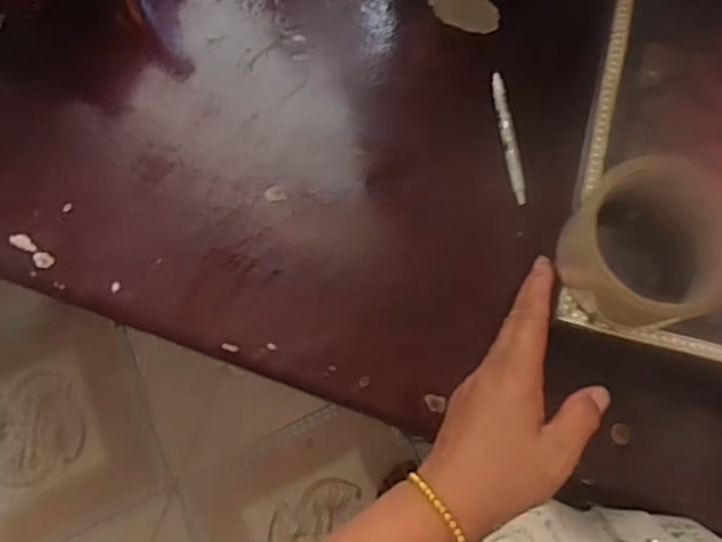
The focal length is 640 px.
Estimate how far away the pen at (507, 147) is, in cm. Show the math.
Edges: (494, 72), (523, 206)
Physical span parallel to the image plane: about 11.6 cm
Span in pixels = sqrt((523 - 494)^2 + (206 - 72)^2) = 137 px
Distance = focal length * physical span / span in pixels = 640 * 11.6 / 137 = 54.2 cm
